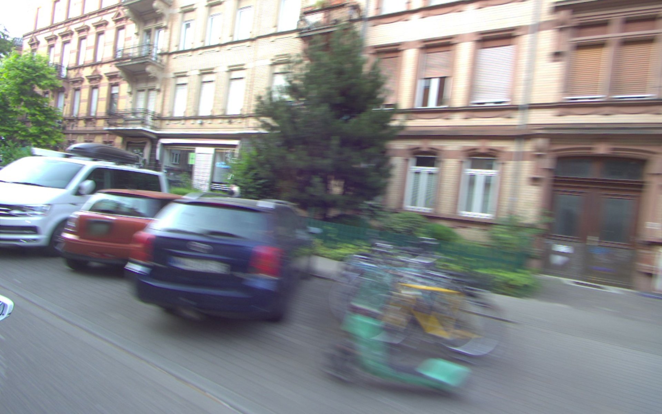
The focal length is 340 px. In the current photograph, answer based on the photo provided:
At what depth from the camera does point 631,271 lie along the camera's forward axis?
9.57m

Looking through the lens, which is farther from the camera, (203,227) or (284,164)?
(284,164)

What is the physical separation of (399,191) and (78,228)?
9818 millimetres

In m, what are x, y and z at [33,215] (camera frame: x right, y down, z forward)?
(-5.25, -0.01, 5.97)

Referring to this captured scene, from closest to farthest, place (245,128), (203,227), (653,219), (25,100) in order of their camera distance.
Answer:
1. (203,227)
2. (653,219)
3. (245,128)
4. (25,100)

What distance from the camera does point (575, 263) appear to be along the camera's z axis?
10.2m

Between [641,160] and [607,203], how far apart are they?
4.52 ft

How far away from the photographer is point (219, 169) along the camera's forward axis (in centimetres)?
1777

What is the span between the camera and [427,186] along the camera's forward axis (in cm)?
1253

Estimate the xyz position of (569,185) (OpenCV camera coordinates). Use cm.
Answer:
(721, -91, 1033)

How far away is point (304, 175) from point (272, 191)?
295 centimetres

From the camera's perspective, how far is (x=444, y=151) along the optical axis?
39.1 ft

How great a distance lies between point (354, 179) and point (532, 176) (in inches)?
217

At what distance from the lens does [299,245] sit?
188 inches

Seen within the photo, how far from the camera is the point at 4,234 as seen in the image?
230 inches

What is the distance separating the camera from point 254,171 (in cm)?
1171

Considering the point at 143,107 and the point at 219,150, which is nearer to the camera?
the point at 219,150

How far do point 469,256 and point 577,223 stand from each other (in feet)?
15.9

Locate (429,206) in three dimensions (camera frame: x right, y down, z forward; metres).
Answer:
(3.53, -0.36, 12.46)

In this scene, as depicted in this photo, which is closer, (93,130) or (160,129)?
(160,129)

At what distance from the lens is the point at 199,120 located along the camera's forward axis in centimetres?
1789

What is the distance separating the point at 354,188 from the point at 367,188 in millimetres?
415

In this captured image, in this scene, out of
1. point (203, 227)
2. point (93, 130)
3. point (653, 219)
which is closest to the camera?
point (203, 227)
